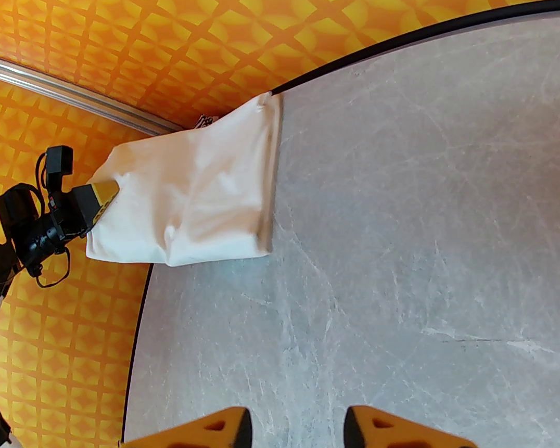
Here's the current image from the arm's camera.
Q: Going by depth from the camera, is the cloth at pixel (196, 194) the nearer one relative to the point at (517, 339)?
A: No
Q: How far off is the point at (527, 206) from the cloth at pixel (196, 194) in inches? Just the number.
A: 15.3
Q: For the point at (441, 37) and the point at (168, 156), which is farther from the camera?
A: point at (168, 156)
